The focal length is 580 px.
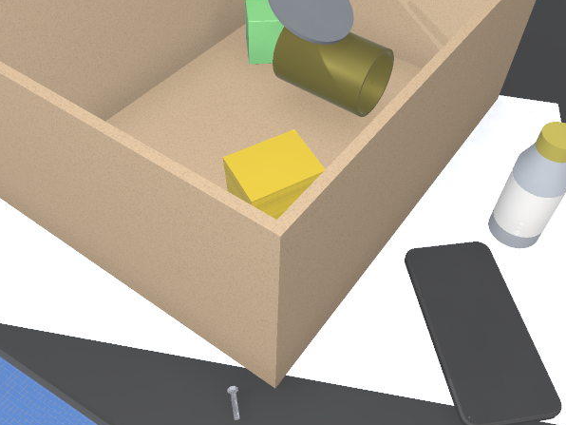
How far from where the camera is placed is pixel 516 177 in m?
0.443

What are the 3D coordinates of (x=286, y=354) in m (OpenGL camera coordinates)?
(0.002, -0.093, -0.378)

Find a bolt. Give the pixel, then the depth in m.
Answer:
(234,401), 0.386 m

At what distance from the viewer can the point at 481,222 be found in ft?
1.641

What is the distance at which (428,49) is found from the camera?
24.36 inches

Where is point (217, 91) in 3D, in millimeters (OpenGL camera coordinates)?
(-67, 124, -602)

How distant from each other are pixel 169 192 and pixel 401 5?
0.406 m

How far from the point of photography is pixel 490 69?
50.3 cm

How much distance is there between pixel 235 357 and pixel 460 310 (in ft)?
0.563

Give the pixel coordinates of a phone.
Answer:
(480, 338)

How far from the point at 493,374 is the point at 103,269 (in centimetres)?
30.2

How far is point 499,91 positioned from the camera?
598 mm

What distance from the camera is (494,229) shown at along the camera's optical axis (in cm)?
48.6

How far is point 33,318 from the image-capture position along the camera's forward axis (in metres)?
0.429

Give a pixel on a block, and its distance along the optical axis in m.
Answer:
(272, 172), 0.421 m

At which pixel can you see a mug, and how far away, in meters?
[335,69], 0.525 meters

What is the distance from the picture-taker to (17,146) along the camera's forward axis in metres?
0.400

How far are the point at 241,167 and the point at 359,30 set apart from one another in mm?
314
